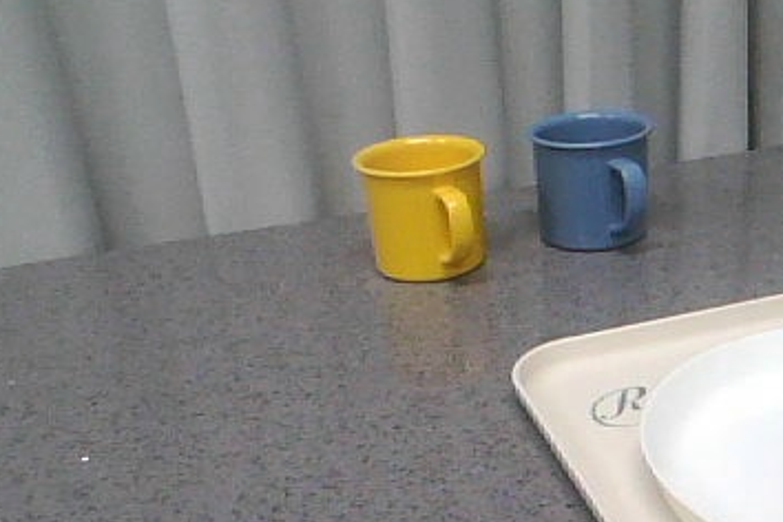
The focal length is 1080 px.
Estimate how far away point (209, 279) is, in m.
0.668
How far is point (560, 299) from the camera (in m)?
0.599
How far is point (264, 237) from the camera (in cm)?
72.8
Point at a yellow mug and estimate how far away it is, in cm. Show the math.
Location: (419, 178)
Endpoints: (370, 207), (483, 207)
Span in the image = 483 - 370 = 113 px
Actual span ≈ 6.5 cm
Depth = focal length · actual span / span in the image = 1080 · 6.5 / 113 = 62.1 cm
